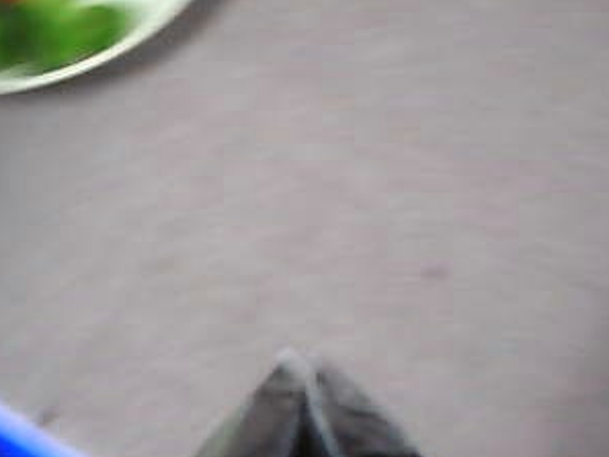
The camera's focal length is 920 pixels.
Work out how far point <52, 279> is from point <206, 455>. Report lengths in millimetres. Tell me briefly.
The straight-line distance between point <52, 279> and point <206, 455> is 293 millimetres.

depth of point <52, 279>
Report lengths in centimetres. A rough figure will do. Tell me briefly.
Along the camera's viewing axis, point <52, 279> is 38 centimetres out.

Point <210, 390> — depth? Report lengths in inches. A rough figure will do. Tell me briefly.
The distance between the lens and point <210, 390> is 14 inches.

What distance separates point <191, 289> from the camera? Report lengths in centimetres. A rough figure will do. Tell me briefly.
Point <191, 289> sits 38 centimetres from the camera.

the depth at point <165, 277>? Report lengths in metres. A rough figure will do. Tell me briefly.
The distance from the camera to point <165, 277> is 0.38 metres.

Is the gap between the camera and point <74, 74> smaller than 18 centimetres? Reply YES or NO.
NO

